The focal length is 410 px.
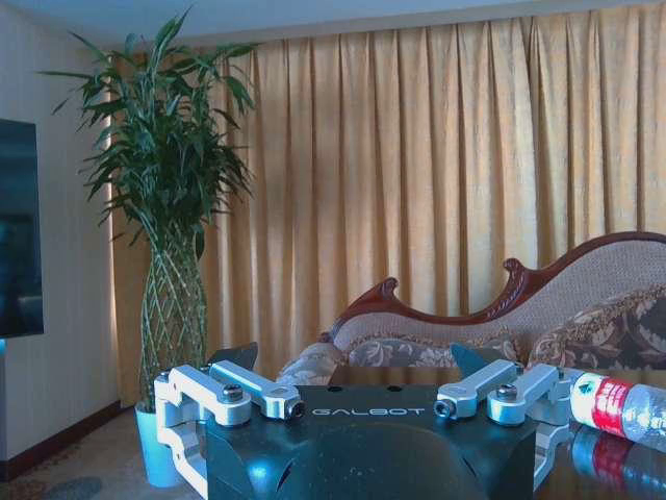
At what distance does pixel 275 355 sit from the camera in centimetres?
257.0

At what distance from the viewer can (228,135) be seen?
2582 millimetres

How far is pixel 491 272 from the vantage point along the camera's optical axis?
2.380 metres

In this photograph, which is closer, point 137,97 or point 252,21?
point 137,97

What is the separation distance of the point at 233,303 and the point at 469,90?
1.926 meters

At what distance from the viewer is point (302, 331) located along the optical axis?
2.562m

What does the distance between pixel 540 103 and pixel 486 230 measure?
804 millimetres

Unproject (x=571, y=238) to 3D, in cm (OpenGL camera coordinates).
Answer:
(137.9, 10.1, -237.7)

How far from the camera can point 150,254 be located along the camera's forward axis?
8.365 ft

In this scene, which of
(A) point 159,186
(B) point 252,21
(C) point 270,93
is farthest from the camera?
(C) point 270,93

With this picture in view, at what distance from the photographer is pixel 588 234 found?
7.617 feet

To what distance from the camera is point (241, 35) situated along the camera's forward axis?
2.427m

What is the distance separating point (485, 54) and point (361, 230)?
4.122ft

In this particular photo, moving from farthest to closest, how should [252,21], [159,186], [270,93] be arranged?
[270,93], [252,21], [159,186]

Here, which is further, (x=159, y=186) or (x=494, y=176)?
(x=494, y=176)

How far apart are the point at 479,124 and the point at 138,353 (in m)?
2.571

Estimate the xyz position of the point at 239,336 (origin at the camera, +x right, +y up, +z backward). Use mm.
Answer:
(-597, -511, -2564)

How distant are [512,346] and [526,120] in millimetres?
1374

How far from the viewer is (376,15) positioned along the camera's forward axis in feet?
7.292

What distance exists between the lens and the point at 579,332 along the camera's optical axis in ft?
5.190

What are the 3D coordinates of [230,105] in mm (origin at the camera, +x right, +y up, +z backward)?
(-662, 945, -2583)

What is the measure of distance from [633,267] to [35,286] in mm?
2614

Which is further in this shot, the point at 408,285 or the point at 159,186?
the point at 408,285
